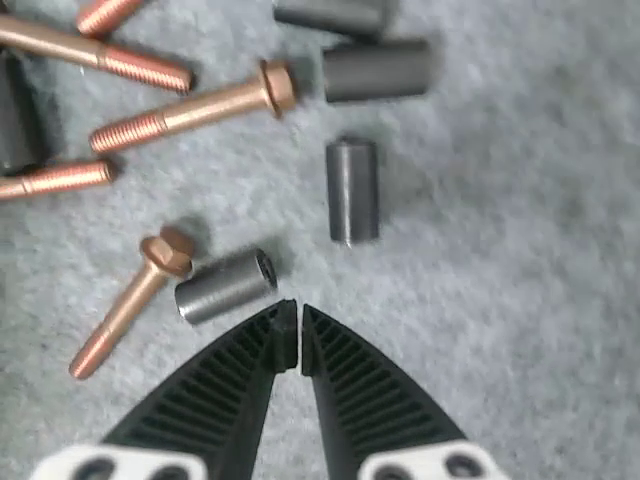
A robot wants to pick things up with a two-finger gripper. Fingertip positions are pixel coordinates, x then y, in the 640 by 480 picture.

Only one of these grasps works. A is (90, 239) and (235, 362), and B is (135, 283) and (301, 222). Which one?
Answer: A

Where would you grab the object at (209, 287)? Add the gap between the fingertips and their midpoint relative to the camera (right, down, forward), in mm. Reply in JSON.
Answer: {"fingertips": [[136, 201], [202, 349]], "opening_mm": 63, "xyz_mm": [-61, 15, 173]}

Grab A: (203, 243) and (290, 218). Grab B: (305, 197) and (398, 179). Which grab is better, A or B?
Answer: B

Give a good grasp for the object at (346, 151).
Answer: [[298, 193], [408, 186]]

